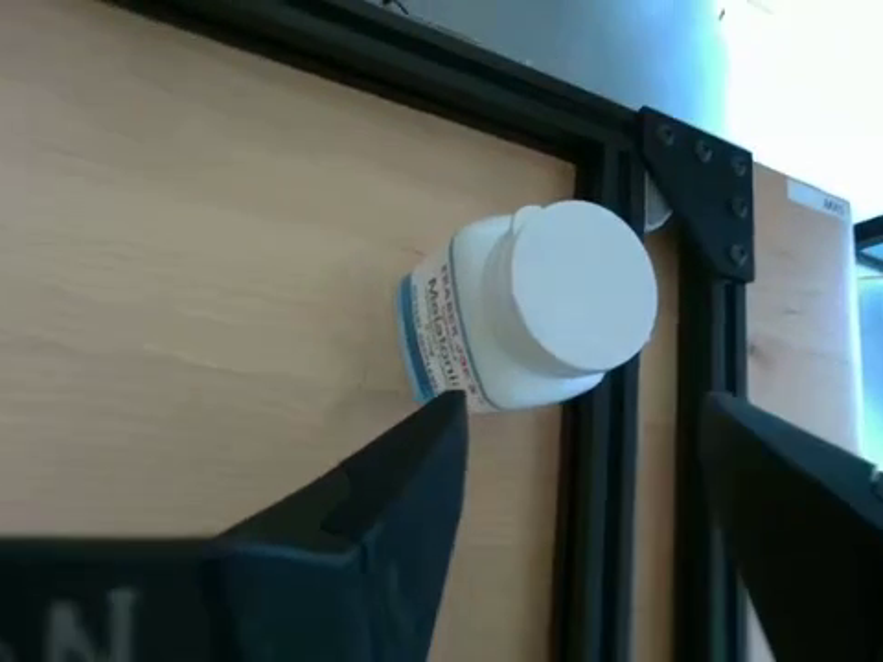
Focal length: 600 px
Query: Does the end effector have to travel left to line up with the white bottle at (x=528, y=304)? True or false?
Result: True
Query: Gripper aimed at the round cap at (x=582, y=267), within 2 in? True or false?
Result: True
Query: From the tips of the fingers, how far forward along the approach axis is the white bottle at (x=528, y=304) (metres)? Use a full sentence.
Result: In the gripper's forward direction, the gap from the tips to the white bottle at (x=528, y=304) measures 0.024 m.
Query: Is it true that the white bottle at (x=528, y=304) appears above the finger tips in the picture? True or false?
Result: True.
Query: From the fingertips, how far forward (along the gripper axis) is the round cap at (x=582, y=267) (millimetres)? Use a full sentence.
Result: The remaining forward travel before the fingers are even with the round cap at (x=582, y=267) is 34 mm.
